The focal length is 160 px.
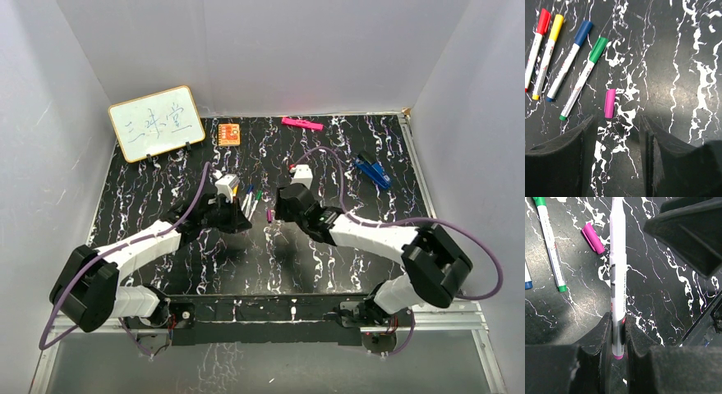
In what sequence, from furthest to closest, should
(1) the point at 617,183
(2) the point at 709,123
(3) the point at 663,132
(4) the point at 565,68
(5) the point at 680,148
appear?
(4) the point at 565,68 > (1) the point at 617,183 > (2) the point at 709,123 > (3) the point at 663,132 > (5) the point at 680,148

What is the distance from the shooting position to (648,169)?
0.108 m

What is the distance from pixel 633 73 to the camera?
9.25 inches

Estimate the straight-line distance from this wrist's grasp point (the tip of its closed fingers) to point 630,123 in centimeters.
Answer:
8.4

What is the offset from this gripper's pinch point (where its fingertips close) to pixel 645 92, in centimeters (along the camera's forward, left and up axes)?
(8.0, -3.5, 2.6)

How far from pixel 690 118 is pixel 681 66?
71 millimetres

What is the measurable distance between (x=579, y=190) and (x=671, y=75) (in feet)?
0.593

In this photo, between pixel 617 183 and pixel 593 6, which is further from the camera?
pixel 593 6

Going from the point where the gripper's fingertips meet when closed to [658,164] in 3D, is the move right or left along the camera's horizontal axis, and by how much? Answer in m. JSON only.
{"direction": "right", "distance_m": 0.022}

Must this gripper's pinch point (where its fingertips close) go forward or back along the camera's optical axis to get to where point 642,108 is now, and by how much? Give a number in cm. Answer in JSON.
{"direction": "forward", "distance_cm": 7.9}

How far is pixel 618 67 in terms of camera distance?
24.1 centimetres

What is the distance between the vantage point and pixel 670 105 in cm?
22.0

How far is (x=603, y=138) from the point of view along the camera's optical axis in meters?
0.238

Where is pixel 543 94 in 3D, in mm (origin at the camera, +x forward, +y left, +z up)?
(267, 131, 7)

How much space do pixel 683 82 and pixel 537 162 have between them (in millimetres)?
205

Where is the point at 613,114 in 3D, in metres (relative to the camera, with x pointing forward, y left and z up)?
(0.237, 0.014, -0.023)

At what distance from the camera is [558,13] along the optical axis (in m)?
0.272

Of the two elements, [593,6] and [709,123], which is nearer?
[709,123]

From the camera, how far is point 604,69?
0.806 feet

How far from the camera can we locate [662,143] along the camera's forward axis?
0.079 metres

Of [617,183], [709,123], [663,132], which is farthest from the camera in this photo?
[617,183]

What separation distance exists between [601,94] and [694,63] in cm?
13.8

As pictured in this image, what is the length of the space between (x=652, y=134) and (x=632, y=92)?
0.463 feet

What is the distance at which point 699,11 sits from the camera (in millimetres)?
219

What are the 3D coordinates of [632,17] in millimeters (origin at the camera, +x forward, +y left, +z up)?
(241, -13, 121)

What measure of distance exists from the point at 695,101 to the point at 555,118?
0.213 m

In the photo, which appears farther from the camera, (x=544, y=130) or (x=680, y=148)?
(x=544, y=130)
